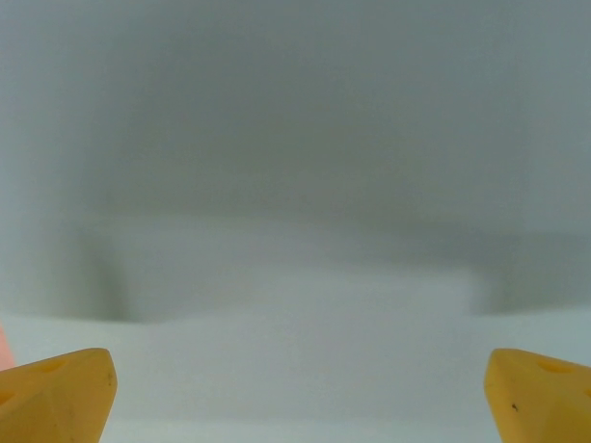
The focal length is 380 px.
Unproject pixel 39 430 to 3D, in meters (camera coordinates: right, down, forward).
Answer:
(-0.047, 0.038, 0.069)

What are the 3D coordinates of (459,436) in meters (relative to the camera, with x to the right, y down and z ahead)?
(0.055, 0.072, 0.125)

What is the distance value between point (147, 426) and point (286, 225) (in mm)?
82

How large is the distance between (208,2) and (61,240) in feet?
0.225

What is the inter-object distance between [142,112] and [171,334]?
61mm

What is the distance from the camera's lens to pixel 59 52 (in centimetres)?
8.2

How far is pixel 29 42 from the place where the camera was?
0.081 meters

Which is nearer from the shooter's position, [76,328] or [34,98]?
[34,98]

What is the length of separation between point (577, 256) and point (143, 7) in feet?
0.409

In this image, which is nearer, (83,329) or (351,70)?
(351,70)

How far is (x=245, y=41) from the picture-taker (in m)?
0.082

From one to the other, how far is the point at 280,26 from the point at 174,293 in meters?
0.072

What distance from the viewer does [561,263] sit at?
10.3 cm

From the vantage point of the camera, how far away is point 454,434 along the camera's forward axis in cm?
12.5

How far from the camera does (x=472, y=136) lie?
0.090 meters

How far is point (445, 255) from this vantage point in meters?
0.101

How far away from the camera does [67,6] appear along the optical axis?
0.259 ft

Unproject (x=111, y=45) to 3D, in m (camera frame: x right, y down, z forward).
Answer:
(-0.040, -0.038, 0.082)

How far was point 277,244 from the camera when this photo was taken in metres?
0.099

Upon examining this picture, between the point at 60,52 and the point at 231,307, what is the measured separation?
7.3 cm
